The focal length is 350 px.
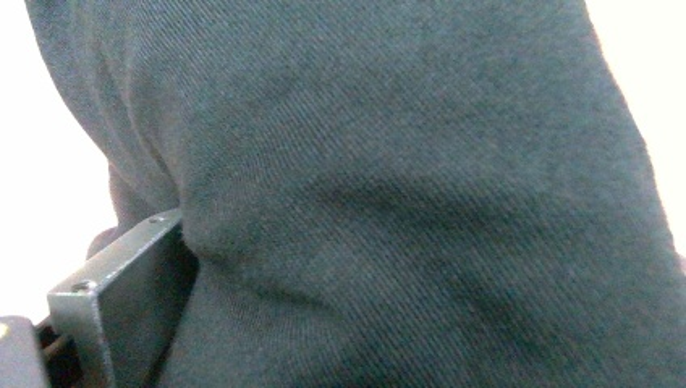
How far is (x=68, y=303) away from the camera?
0.197 ft

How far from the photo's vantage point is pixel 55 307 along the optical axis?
60 millimetres
